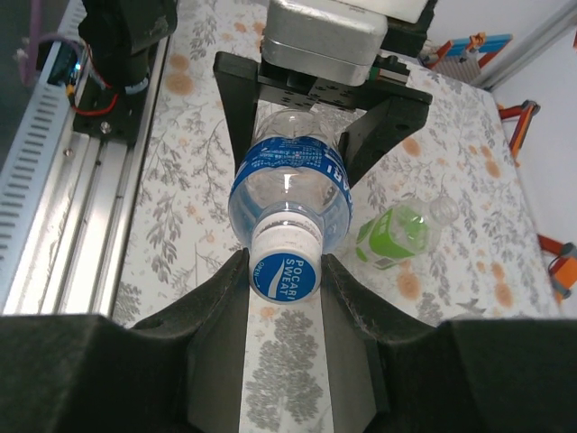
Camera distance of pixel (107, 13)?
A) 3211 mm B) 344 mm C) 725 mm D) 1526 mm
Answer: B
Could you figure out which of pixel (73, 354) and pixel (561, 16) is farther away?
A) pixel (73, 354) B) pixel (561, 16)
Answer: B
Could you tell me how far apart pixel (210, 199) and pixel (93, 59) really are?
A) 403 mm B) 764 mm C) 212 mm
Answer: C
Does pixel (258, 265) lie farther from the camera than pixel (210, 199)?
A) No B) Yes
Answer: A
